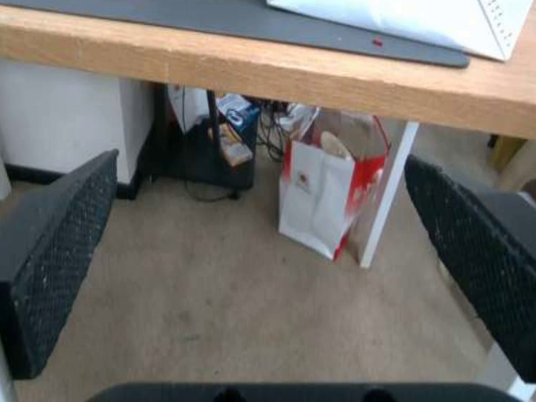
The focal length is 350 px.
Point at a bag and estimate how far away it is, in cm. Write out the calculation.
Position in the image: (333, 165)
Endpoints: (284, 153), (372, 198)
Size in the image = sqrt((372 - 284)^2 + (198 - 153)^2) = 99 px
Physical size: about 29.9 cm
Distance = focal length * physical size / size in the image = 350 * 29.9 / 99 = 105.7 cm
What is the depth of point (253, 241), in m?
1.212
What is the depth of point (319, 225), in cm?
114.7
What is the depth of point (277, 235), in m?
1.236
